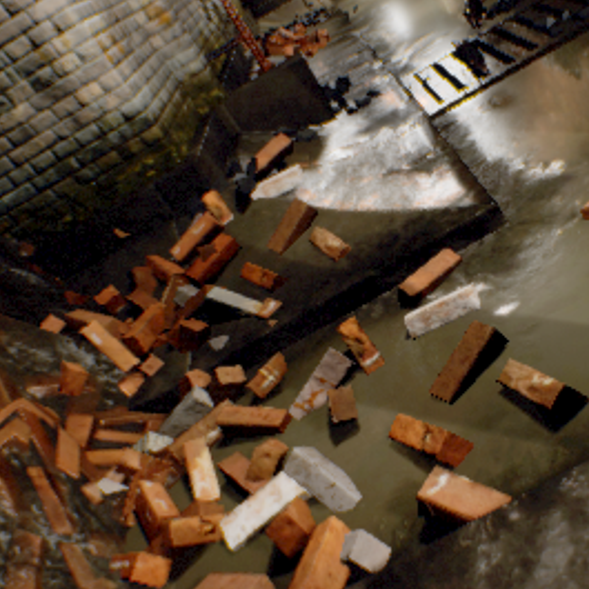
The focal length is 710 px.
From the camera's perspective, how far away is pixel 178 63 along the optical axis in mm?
5576

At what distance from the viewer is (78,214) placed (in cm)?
474

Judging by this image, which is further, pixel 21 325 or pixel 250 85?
pixel 250 85

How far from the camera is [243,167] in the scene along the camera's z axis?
485 cm

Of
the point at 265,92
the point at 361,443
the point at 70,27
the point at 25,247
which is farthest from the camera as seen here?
the point at 265,92

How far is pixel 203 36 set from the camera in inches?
303

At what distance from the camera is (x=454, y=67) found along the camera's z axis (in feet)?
18.6

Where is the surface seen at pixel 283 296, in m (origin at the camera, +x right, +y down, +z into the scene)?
(-0.03, 0.01, 3.63)

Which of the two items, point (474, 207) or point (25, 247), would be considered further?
point (25, 247)

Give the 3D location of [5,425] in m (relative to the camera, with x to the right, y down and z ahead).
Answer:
(-1.07, 0.51, 2.99)

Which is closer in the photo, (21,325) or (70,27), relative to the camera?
(21,325)

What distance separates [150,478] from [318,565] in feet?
4.27

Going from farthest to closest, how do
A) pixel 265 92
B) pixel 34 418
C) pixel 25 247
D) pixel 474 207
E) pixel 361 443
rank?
pixel 265 92 > pixel 25 247 > pixel 474 207 > pixel 34 418 > pixel 361 443

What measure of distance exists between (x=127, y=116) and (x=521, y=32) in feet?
10.2

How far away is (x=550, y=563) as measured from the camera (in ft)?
5.09

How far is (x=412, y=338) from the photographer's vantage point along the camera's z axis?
2909mm

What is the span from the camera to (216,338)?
144 inches

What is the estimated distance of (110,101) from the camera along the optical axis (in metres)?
4.43

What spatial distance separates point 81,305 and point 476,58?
10.1 feet

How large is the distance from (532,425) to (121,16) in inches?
164

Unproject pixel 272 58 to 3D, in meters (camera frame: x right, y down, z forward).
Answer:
(-0.20, -2.90, 9.01)

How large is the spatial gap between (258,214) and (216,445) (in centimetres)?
159

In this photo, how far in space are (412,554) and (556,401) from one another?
0.62 meters
